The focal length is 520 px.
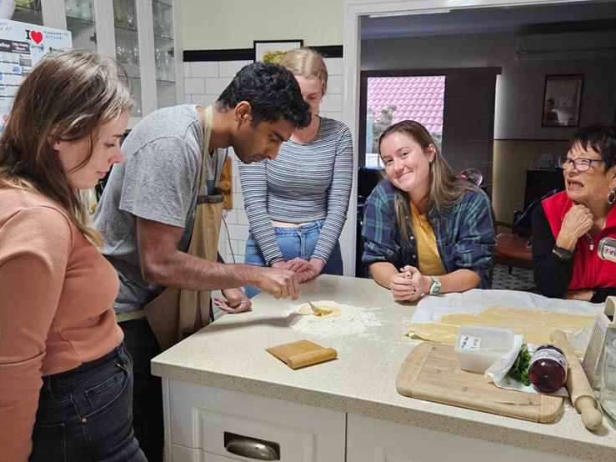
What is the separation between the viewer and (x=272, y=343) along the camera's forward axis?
50.1 inches

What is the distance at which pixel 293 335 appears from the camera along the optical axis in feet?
4.33

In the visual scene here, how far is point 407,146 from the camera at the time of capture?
5.72 ft

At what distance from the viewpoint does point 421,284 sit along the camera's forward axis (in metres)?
1.57

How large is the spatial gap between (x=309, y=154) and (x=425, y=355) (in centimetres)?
108

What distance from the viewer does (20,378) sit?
766 millimetres

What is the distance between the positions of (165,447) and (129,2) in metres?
2.24

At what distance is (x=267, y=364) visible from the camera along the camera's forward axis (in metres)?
1.16

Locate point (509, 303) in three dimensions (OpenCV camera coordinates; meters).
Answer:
(0.59, 0.21, 1.52)

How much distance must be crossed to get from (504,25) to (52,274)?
255 inches

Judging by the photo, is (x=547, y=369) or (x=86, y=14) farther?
(x=86, y=14)

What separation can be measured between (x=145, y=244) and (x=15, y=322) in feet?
1.45

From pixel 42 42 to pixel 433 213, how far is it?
1.65m

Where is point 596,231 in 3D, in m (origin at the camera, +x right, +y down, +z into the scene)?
(0.94, 0.00, 1.69)

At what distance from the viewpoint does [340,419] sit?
106 cm

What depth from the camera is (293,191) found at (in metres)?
2.03

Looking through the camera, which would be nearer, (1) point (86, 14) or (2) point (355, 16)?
(1) point (86, 14)

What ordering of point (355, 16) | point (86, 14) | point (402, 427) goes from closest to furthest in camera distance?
point (402, 427) → point (86, 14) → point (355, 16)

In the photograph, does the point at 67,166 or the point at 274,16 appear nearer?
the point at 67,166

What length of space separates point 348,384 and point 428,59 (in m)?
6.47

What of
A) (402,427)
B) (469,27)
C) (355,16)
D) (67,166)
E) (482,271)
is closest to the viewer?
(67,166)

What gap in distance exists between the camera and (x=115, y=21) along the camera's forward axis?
2527 millimetres

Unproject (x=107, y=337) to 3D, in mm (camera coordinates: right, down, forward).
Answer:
(-365, 193, 936)
